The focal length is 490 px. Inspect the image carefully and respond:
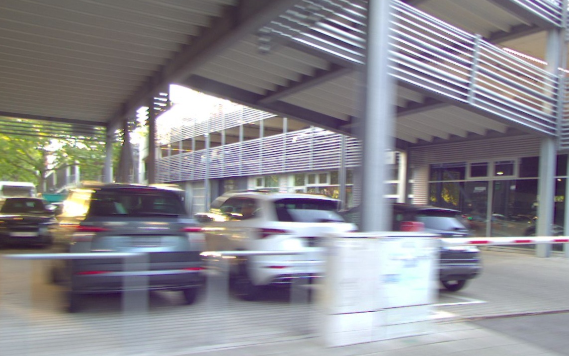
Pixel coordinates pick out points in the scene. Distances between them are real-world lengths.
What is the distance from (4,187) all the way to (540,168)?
116 feet

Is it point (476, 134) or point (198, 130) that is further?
point (198, 130)

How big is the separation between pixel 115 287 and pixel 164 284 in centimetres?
59

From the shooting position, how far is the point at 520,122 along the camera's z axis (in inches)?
573

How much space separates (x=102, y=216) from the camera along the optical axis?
5.61m

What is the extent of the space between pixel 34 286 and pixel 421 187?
15737 mm

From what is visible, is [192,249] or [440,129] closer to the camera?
[192,249]

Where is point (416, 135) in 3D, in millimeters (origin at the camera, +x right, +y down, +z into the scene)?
(5235, -1609, 19480)

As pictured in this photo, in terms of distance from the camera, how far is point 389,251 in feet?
17.0

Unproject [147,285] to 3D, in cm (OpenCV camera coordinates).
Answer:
(-168, 127, 597)

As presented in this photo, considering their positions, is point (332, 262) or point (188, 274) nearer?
point (332, 262)

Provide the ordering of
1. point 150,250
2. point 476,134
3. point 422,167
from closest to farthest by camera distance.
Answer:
1. point 150,250
2. point 476,134
3. point 422,167

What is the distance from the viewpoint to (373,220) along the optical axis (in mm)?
6092

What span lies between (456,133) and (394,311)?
558 inches

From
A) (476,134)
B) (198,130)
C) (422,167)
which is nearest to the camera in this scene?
(476,134)

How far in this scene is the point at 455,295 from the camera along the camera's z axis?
781 centimetres

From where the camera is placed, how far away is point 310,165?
2586cm

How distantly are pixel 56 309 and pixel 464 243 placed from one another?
6.23 meters

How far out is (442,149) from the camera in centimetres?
1923

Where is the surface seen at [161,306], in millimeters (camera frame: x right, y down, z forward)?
(-1614, 1622, 6343)

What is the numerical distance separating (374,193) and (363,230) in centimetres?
103

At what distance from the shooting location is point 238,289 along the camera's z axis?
696cm

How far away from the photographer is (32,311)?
589cm
